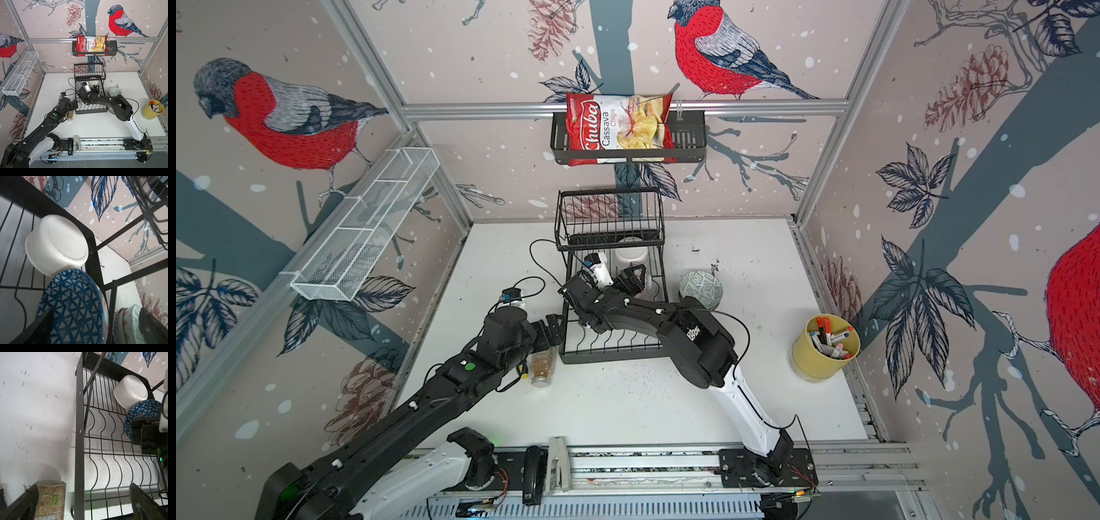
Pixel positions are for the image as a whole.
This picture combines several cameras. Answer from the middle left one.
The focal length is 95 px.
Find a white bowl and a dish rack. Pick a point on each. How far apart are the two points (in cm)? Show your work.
White bowl: at (57, 242), depth ≈ 14.6 cm
Dish rack: at (21, 195), depth ≈ 17.5 cm
Gap across the image ≈ 11.8 cm
Depth gap = 17.5 - 14.6 = 2.9 cm
Distance = √(gap across the image² + depth gap²) = √(11.8² + 2.9²) = 12.2 cm
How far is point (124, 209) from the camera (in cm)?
41.0
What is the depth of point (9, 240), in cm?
14.9
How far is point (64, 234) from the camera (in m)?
0.166
